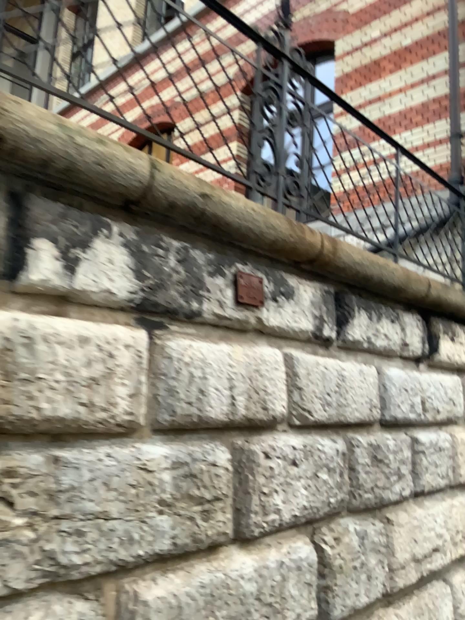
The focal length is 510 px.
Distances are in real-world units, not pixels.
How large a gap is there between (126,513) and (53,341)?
0.63 meters

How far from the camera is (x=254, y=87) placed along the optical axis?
2744 millimetres

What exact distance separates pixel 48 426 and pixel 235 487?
0.91 metres

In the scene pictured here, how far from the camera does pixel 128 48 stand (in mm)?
2145

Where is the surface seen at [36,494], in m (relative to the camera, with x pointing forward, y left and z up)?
(1.52, 0.58, -0.57)

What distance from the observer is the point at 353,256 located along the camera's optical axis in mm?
2988

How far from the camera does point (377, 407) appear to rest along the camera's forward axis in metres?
3.14

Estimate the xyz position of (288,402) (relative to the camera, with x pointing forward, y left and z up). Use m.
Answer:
(2.47, -0.27, -0.48)

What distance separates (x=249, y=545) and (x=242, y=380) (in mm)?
717

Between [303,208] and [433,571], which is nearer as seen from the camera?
[303,208]

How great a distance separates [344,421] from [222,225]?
1.33 meters

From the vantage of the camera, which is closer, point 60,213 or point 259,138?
point 60,213

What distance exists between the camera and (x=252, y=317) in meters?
2.41

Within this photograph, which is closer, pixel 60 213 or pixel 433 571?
pixel 60 213

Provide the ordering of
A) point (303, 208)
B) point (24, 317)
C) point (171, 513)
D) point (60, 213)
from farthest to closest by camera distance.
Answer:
1. point (303, 208)
2. point (171, 513)
3. point (60, 213)
4. point (24, 317)

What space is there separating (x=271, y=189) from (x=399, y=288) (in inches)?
44.3

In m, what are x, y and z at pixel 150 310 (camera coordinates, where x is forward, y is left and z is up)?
(2.02, 0.32, -0.03)

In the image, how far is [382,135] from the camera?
3.64 metres

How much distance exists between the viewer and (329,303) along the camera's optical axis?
2.97 metres

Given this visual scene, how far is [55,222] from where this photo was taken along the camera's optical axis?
1736mm

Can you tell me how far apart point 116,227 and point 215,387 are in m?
0.76

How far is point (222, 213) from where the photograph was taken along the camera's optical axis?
2.20 meters

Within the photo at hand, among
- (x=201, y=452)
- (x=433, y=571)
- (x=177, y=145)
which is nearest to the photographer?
(x=201, y=452)
